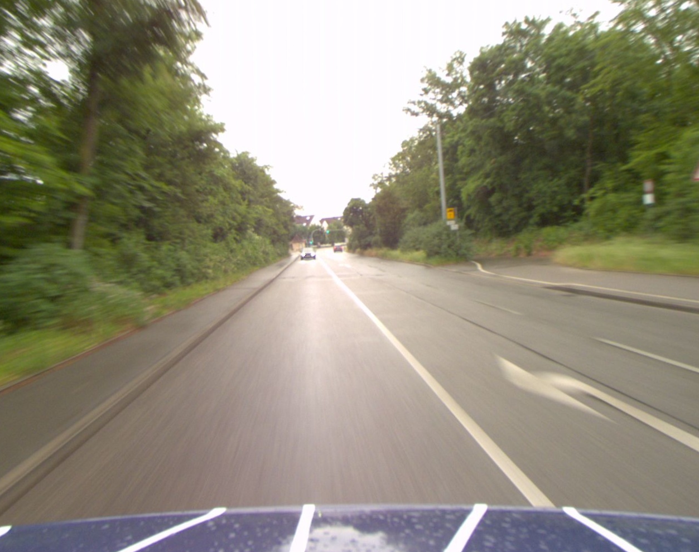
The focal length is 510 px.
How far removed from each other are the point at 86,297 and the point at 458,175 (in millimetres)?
41001

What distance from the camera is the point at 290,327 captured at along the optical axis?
1068 cm

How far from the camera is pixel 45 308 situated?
8746mm

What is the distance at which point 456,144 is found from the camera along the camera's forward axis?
46.7 m

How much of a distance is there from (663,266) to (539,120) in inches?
981

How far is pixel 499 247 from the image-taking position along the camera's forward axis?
35458 millimetres

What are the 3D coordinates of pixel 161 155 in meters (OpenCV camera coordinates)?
(-6.98, -4.45, 17.98)

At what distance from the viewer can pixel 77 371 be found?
668 centimetres

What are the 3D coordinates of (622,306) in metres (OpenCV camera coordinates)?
(6.11, 0.65, 12.07)

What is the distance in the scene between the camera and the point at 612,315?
10738 millimetres

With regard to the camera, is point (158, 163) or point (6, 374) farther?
point (158, 163)

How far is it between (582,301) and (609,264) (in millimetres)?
6361

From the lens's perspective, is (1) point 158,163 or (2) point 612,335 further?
(1) point 158,163

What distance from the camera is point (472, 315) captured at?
37.5 ft

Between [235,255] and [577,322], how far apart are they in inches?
855

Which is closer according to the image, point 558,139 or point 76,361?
point 76,361

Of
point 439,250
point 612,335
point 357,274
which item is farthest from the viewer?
point 439,250

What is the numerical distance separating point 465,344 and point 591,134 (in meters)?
32.6

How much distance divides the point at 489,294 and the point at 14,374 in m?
12.5

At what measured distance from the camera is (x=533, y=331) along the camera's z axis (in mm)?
9301

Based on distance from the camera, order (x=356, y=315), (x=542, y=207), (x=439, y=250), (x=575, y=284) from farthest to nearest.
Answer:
(x=542, y=207), (x=439, y=250), (x=575, y=284), (x=356, y=315)

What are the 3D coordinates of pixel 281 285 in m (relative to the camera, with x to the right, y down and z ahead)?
(-3.11, 0.41, 22.28)

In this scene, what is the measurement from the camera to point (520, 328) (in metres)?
9.60
